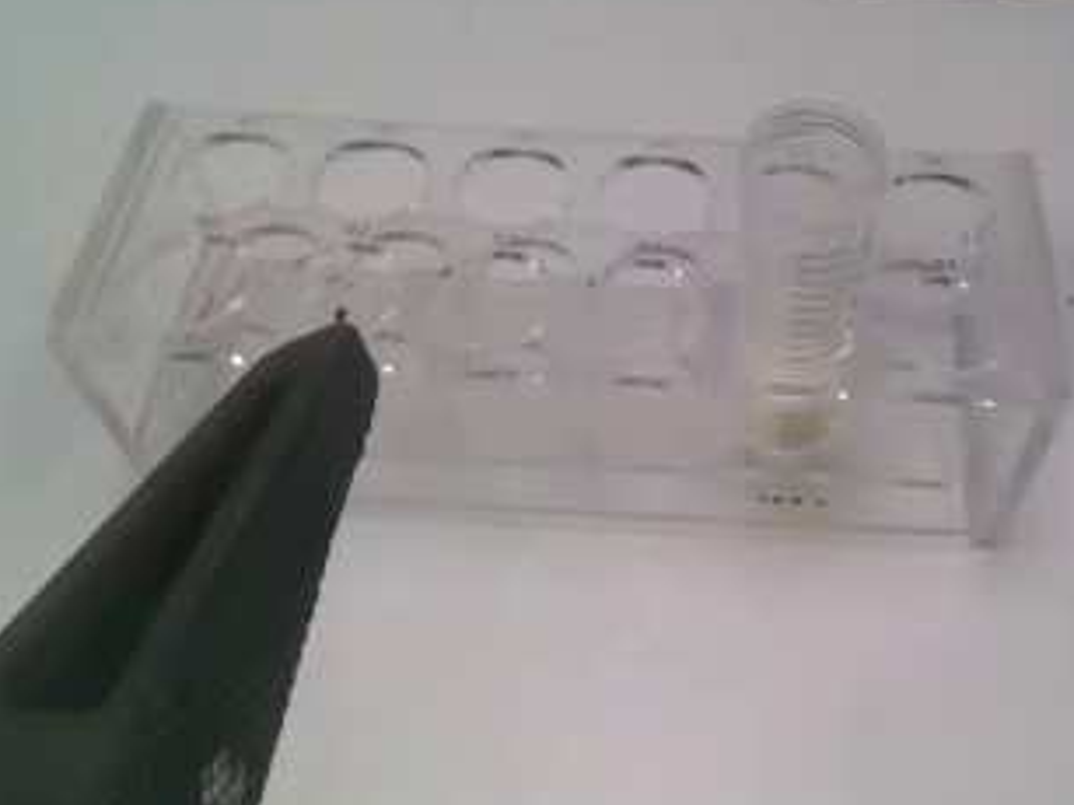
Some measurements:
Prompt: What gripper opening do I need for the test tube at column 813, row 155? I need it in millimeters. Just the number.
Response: 28

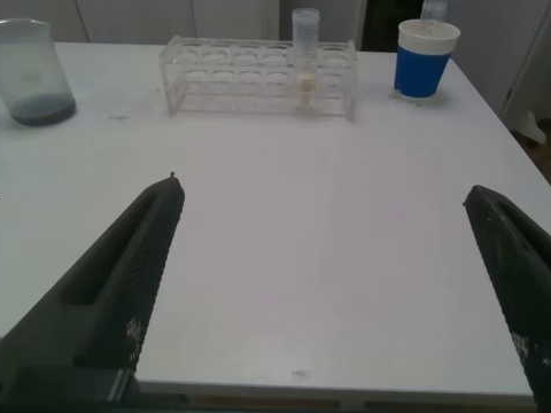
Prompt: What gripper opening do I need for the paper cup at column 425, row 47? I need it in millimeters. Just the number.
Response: 62

